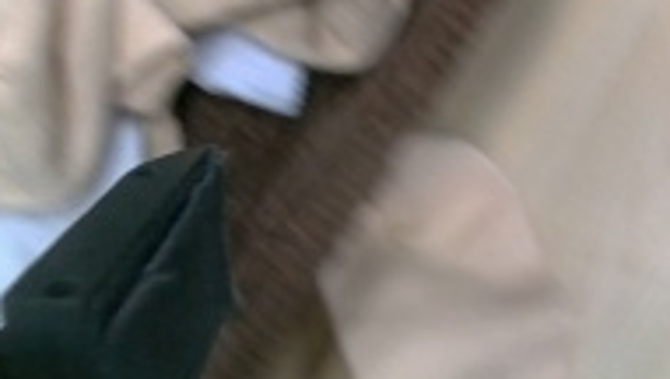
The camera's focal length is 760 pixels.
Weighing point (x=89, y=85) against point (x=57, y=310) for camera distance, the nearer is point (x=57, y=310).
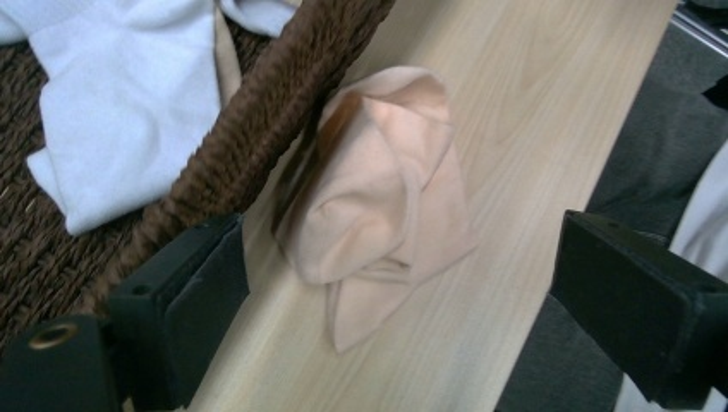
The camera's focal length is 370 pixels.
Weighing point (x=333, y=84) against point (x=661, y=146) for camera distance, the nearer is point (x=333, y=84).
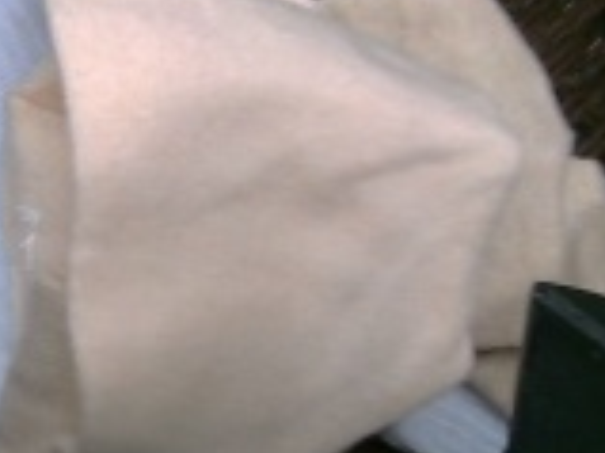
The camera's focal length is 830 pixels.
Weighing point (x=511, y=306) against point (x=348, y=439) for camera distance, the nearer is point (x=348, y=439).
